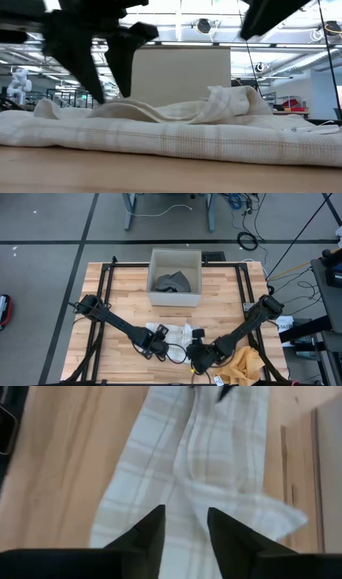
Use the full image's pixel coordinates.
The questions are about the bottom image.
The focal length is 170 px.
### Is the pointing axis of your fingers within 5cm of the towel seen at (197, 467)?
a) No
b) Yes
b

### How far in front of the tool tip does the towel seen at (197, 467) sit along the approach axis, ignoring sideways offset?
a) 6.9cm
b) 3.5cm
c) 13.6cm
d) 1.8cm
c

